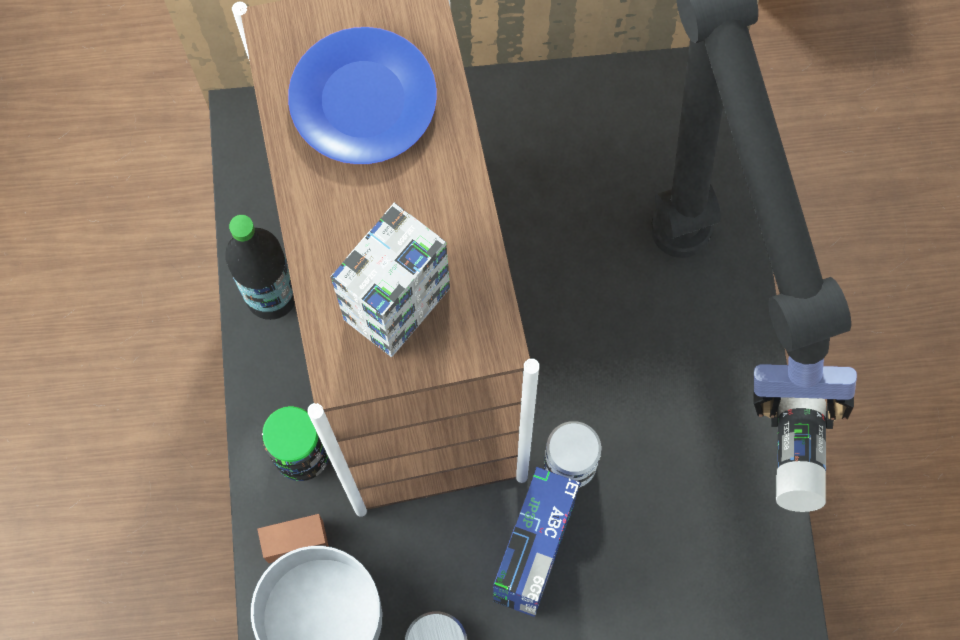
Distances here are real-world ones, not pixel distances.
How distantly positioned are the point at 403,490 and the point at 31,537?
1022mm

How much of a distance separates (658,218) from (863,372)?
0.876 meters

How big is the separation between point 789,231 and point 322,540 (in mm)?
790

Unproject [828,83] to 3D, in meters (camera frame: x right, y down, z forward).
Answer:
(0.683, -0.464, 3.287)

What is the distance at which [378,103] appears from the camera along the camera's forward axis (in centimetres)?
183.1

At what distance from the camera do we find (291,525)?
228.0 centimetres

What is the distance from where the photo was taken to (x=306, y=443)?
222.3 cm

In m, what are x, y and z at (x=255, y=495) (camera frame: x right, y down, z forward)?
(-0.314, 0.246, 2.348)

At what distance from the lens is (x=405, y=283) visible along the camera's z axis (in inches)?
63.63

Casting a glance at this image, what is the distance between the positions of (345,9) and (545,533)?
2.348ft

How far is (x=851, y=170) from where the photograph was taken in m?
3.236

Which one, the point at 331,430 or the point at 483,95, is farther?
the point at 483,95

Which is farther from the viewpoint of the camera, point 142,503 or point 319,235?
point 142,503

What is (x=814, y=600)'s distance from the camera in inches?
90.60

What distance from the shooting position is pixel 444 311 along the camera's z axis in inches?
69.66

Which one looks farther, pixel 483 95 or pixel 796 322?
pixel 483 95

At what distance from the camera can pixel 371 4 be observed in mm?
1869
